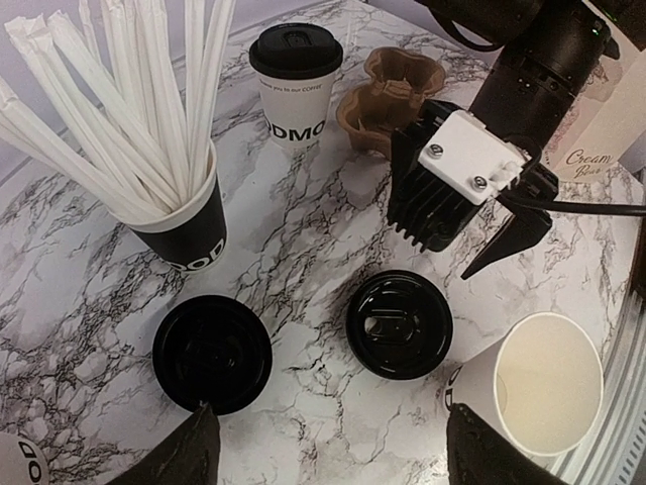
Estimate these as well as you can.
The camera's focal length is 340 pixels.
**Less than 0.5 m between the lens and the surface at <247, 260>? Return a boolean.**
true

**From this vantage point, how far off is the surface at <52, 96>? Give it in m.**
0.144 m

**Which of the two, the surface at <612, 361> or the surface at <433, 217>, is further from the camera?**
the surface at <612, 361>

